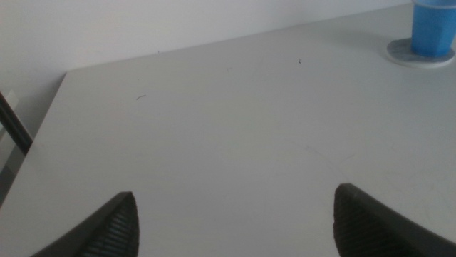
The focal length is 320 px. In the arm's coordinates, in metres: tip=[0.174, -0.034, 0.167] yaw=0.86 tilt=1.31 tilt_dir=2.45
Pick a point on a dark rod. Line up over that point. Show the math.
Dark rod: pixel (14, 126)
Going straight down, the gripper lands: below the picture
Error right in the picture: about -0.284 m
Error up in the picture: about 0.257 m
Picture right, in the arm's axes = (cos(yaw), sin(yaw)) = (cos(0.86), sin(0.86)) = (0.652, 0.758)
Picture up, in the arm's axes = (-sin(yaw), cos(yaw)) = (-0.758, 0.652)
Move = error right * picture right + error up * picture up = -0.284 * (0.652, 0.758) + 0.257 * (-0.758, 0.652) = (-0.380, -0.048) m
New position = tip + move = (0.174, -0.034) + (-0.380, -0.048) = (-0.206, -0.082) m
Distance to move = sqrt((-0.380)^2 + (-0.048)^2) = 0.383 m
Lined up to begin with (within 0.02 m)? 0.383 >= 0.02, so no
